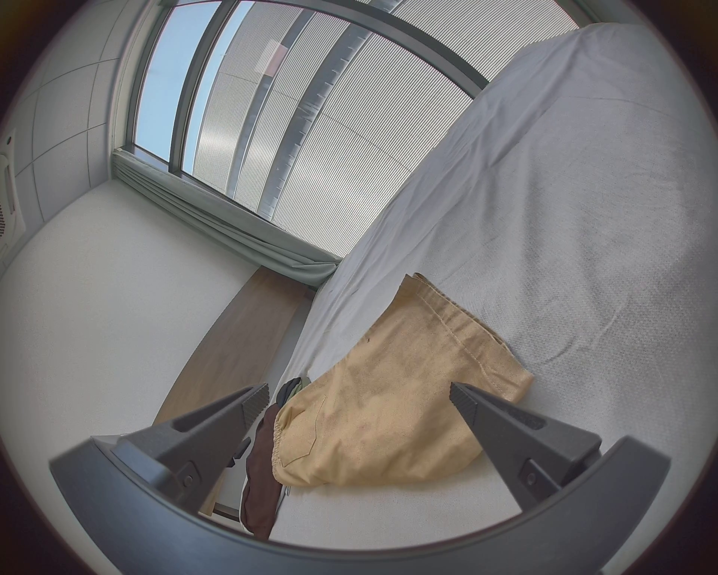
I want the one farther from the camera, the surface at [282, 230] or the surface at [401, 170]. The surface at [282, 230]
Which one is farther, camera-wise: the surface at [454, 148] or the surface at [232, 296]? The surface at [232, 296]
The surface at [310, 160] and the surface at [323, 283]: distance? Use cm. 78.7 cm
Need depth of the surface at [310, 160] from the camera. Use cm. 98.5 cm
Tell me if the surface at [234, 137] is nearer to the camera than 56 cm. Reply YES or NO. NO
